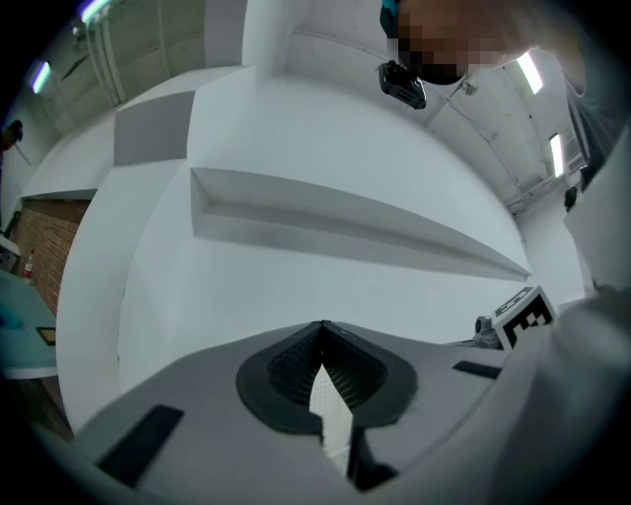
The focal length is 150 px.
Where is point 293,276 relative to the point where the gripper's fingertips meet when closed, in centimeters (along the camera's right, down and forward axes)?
(-8.2, 2.8, 34.3)

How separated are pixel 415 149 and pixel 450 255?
2.178 feet

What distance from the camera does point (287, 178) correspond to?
1.235 ft

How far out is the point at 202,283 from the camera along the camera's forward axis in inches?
14.71

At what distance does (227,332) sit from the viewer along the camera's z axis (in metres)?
0.35

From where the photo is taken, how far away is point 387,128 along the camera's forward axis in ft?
2.31

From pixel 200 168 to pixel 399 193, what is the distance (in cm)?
64.0

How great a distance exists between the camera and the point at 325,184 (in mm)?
399

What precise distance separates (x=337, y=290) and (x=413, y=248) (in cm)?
44.1

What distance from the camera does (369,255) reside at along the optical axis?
549 mm

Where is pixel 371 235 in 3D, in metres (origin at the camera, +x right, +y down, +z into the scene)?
(0.220, -0.062, 0.586)

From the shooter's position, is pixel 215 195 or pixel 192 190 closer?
pixel 192 190

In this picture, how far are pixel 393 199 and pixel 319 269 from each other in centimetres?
34.1

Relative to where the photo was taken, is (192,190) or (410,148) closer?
(192,190)

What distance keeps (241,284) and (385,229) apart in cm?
57.2

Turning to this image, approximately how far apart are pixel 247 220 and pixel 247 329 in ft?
1.14

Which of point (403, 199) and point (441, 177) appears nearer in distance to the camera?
point (403, 199)

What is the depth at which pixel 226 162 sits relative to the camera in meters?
0.35

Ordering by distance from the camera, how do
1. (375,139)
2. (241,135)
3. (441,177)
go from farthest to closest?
(441,177) > (375,139) > (241,135)

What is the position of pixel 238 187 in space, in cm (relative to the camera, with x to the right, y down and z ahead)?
(-24.4, -19.3, 40.8)

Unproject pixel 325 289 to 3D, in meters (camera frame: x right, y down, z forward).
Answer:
(0.027, 0.125, 0.464)

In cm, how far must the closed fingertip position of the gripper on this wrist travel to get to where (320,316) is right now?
35.2

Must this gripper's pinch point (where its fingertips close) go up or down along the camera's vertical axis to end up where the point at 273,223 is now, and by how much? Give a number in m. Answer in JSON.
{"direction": "up", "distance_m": 0.147}

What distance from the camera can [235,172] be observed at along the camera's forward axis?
0.35 meters

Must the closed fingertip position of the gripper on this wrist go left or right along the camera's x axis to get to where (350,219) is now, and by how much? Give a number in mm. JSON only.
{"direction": "right", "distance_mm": 116}

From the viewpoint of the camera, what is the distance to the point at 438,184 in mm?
609

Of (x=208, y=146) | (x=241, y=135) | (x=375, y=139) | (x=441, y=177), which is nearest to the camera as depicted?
(x=208, y=146)
